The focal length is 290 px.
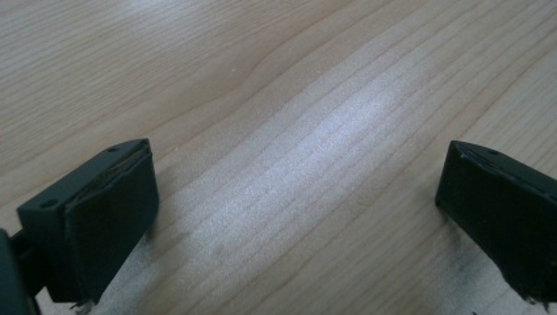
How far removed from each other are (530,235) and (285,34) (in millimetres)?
109

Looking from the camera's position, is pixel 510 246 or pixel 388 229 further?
pixel 388 229

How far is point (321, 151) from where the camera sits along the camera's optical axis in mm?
106

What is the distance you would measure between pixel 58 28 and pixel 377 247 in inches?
6.24

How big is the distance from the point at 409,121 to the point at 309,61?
48 mm

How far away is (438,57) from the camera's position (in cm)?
12.4

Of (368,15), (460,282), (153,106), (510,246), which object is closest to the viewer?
(510,246)

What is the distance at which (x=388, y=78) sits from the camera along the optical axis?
0.119 metres

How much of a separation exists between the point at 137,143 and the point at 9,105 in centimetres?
7.4

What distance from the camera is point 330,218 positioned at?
9.7 cm

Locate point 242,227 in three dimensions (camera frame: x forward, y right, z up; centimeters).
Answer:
(9.5, -1.2, -2.3)

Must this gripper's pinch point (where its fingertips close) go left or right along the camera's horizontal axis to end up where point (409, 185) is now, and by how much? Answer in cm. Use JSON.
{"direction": "right", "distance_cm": 3.7}

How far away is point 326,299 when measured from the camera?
0.088 m

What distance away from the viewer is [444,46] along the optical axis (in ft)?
0.413

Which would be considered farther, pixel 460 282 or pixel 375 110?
pixel 375 110

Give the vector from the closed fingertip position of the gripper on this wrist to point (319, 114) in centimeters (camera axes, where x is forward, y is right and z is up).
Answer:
(0.0, 0.6, 1.9)

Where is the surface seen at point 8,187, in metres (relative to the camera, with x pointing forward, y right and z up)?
(0.098, -0.094, -0.010)

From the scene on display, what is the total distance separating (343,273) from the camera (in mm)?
91

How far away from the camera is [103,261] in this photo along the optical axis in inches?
2.47

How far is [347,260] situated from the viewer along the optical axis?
0.304 ft

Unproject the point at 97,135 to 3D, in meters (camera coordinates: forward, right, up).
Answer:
(0.106, -0.068, 0.008)

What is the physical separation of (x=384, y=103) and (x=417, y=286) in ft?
0.222

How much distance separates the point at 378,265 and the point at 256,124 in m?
0.065

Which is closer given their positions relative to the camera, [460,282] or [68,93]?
[460,282]

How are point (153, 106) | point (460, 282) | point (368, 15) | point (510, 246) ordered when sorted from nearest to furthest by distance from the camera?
point (510, 246), point (460, 282), point (153, 106), point (368, 15)

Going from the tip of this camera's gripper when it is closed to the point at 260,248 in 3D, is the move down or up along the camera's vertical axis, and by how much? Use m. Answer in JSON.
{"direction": "down", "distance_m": 0.028}

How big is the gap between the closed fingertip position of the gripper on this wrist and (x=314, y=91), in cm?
3.0
